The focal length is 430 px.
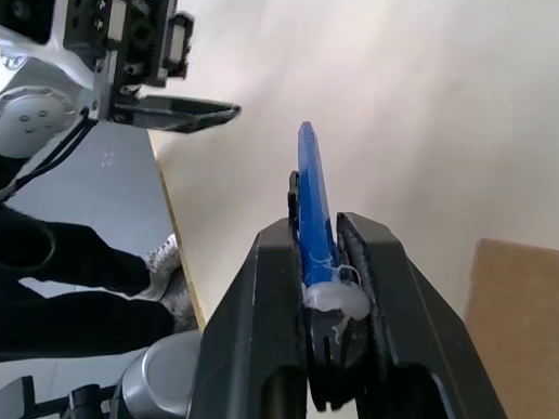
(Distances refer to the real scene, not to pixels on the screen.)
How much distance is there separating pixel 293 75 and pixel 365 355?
0.890 feet

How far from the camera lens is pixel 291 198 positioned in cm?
9.4

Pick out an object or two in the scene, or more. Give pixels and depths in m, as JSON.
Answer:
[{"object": "blue cutter", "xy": [314, 190], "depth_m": 0.091}]

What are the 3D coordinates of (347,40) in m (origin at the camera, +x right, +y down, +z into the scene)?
(0.046, -0.116, 0.286)

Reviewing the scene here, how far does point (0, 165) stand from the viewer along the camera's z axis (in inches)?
11.66

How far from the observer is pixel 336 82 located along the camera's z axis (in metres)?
0.28

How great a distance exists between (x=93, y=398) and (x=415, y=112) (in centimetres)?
54.9

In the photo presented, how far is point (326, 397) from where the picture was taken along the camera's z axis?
2.52 inches

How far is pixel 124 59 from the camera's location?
21.5cm

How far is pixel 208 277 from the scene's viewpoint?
294 mm

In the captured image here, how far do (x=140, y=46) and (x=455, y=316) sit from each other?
0.685 feet

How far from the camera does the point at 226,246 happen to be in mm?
300

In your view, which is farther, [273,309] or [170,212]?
[170,212]

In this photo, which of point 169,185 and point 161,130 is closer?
point 161,130

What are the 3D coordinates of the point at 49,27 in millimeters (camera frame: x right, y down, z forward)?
(-107, -85, 199)

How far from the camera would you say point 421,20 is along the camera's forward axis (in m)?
0.25

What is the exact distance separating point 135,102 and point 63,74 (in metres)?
0.07

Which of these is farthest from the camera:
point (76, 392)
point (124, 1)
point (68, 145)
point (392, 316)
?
point (76, 392)
